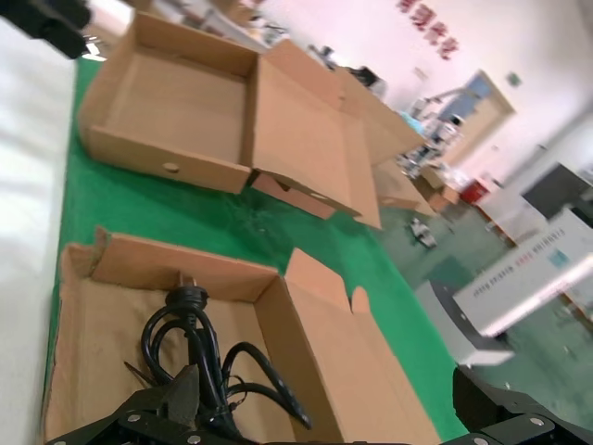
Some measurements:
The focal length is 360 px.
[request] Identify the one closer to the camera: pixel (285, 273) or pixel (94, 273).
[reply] pixel (94, 273)
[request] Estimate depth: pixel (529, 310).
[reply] roughly 2.116 m
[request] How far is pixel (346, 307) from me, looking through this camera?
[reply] roughly 0.518 m
